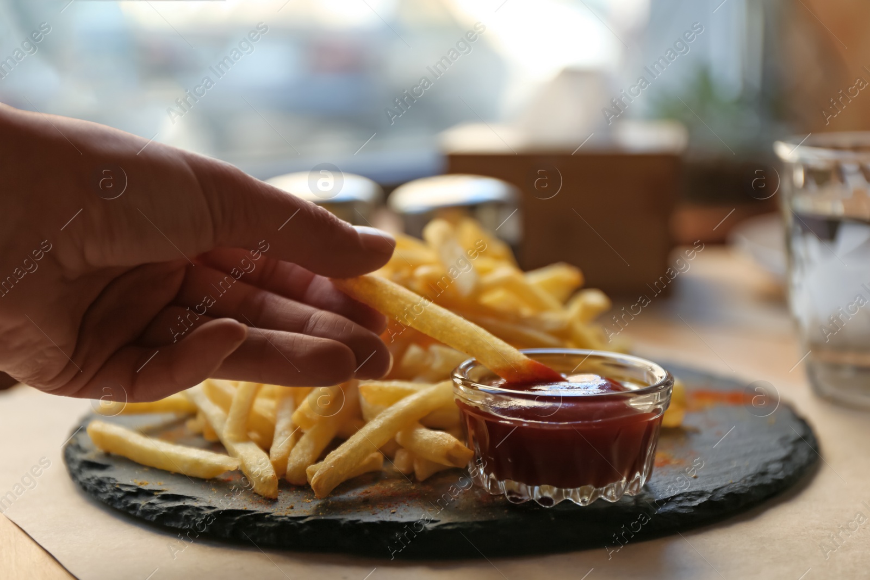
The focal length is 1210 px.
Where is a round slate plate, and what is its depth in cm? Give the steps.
Pixel: (466, 516)
Endpoints: (85, 490), (816, 458)
Span in pixels = sqrt((816 - 85)^2 + (490 - 458)^2) = 732 px
True span: about 22.3 cm
Depth = focal length * true span / span in pixels = 1210 * 22.3 / 732 = 36.9 cm
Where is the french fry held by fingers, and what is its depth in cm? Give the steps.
Pixel: (446, 328)
Endpoints: (333, 279), (563, 380)
Span in pixels = sqrt((563 - 333)^2 + (380 - 279)^2) = 251 px
True span: about 7.8 cm
Depth = focal length * true span / span in pixels = 1210 * 7.8 / 251 = 37.6 cm
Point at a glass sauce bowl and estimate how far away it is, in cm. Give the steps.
Pixel: (564, 427)
Endpoints: (466, 436), (661, 415)
Span in pixels = sqrt((661 - 466)^2 + (436 - 415)^2) = 196 px
True span: about 5.8 cm
Depth = focal length * true span / span in pixels = 1210 * 5.8 / 196 = 35.8 cm
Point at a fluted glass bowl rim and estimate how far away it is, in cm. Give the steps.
Pixel: (586, 353)
Endpoints: (451, 375), (670, 374)
Span in pixels = sqrt((670 - 451)^2 + (375 - 374)^2) = 219 px
True span: about 6.9 cm
Depth = focal length * true span / span in pixels = 1210 * 6.9 / 219 = 38.1 cm
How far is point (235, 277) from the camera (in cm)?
42.5
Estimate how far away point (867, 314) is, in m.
0.457
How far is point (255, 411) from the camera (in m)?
0.407
